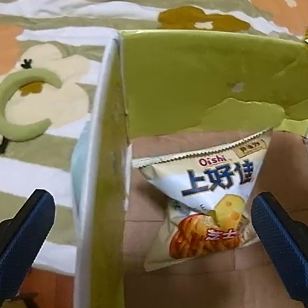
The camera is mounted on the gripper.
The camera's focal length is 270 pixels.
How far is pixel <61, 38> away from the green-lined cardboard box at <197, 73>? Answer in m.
0.513
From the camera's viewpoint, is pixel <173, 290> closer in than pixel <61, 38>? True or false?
True.
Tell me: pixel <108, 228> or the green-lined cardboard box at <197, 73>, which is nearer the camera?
pixel <108, 228>
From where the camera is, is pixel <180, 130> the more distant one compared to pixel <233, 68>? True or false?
True.
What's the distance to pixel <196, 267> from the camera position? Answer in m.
0.239
